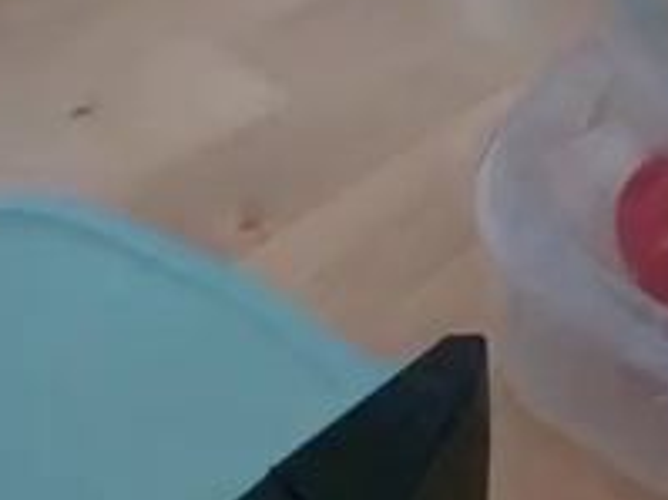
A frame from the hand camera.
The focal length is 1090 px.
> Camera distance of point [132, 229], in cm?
32.9 centimetres.
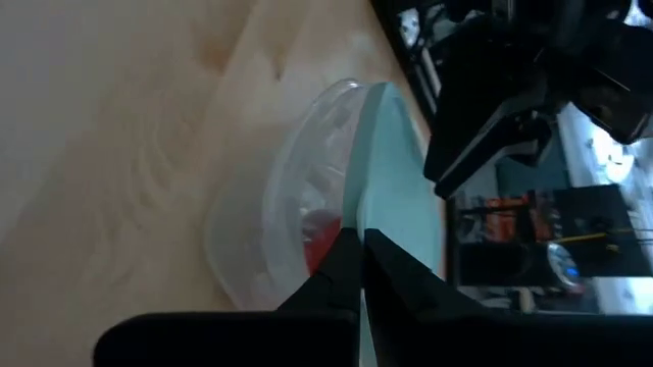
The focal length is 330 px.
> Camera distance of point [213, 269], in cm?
17.0 centimetres.
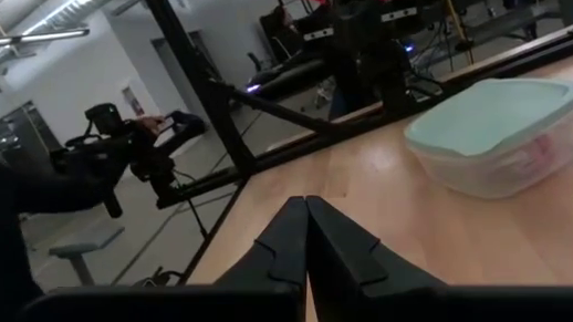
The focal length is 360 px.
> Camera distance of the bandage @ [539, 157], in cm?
36.8 centimetres.
